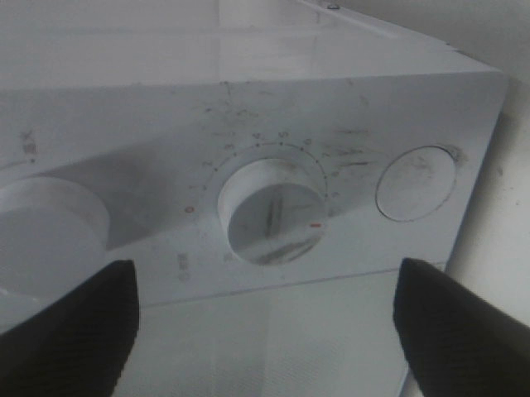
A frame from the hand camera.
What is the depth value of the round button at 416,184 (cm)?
16.6
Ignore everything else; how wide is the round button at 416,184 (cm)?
3.4
